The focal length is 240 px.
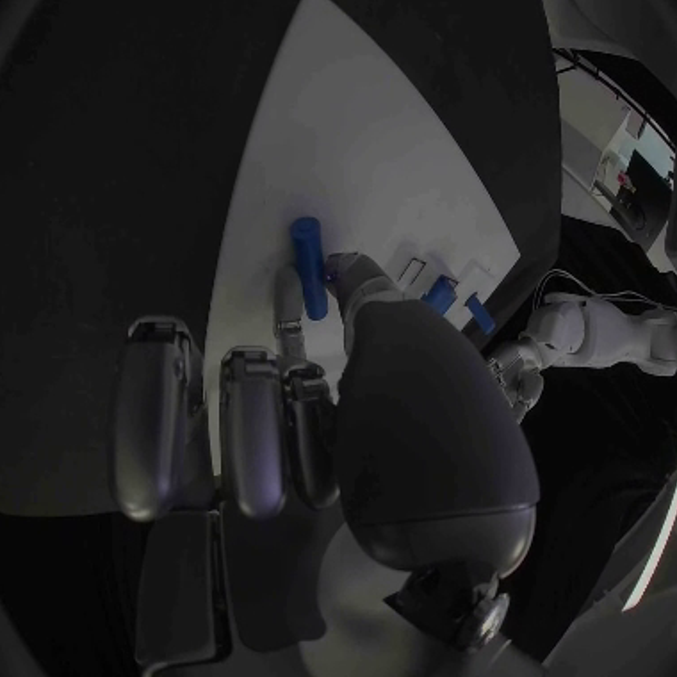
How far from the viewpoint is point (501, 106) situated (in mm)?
119

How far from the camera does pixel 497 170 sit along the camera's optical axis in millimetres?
165

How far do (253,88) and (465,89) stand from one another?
12.3cm

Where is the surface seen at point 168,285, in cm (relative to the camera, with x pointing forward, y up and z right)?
(11.6, 2.4, -9.8)

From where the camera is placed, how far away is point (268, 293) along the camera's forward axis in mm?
145

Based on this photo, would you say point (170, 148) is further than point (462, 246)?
No

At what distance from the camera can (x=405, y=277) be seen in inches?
7.69

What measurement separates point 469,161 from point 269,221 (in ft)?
0.484

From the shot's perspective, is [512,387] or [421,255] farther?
[512,387]

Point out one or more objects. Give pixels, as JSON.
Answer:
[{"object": "small blue peg", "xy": [305, 248]}]

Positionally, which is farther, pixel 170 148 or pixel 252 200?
pixel 252 200

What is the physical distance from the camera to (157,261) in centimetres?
10.4

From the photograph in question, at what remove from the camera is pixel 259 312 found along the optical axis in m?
0.152

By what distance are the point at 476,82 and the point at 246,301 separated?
0.609 feet

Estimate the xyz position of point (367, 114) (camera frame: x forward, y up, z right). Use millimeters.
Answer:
(96, 87, 14)

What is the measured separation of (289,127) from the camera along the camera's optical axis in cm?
8.8

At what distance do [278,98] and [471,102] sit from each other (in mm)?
122

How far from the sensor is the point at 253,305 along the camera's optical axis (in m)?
0.146
